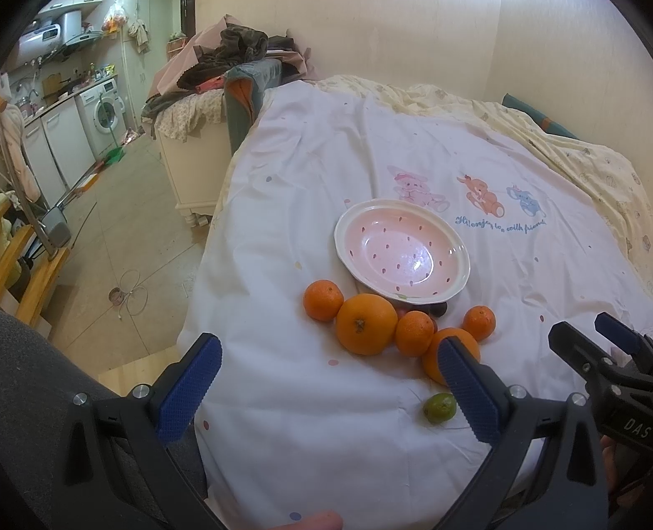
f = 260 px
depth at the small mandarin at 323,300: 10.2 inches
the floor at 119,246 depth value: 37.9 inches
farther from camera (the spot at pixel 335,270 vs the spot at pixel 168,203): the spot at pixel 168,203
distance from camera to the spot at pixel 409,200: 17.6 inches
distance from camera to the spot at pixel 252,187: 15.8 inches
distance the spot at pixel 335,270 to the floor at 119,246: 48.1 inches
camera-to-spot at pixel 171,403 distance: 2.4 inches
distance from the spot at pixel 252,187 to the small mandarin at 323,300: 9.8 inches
